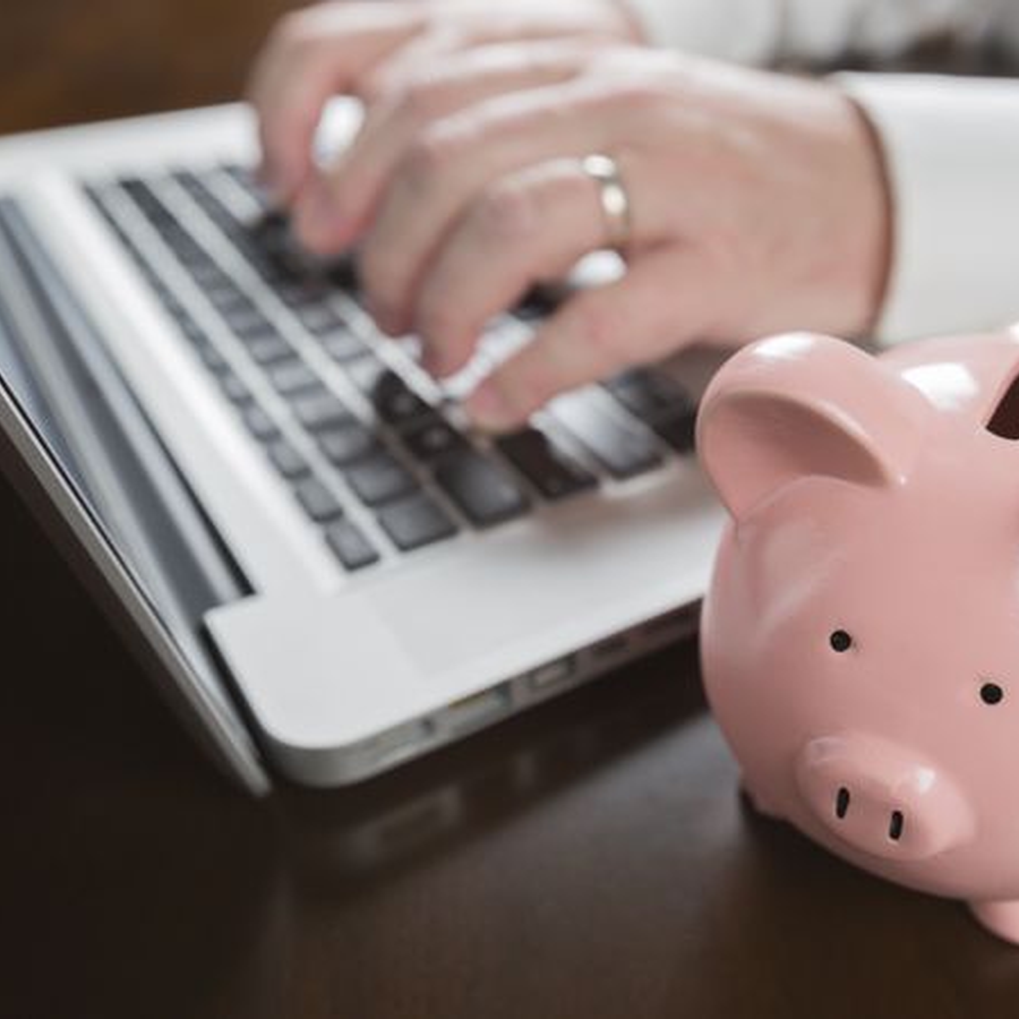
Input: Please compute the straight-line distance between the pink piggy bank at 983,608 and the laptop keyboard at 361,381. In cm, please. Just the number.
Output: 22.1
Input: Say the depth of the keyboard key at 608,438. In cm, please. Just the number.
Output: 39.8
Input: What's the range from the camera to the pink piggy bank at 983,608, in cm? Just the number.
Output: 26.3
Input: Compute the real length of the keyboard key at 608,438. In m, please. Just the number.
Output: 0.029
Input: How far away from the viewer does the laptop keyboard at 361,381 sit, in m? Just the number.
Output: 0.433
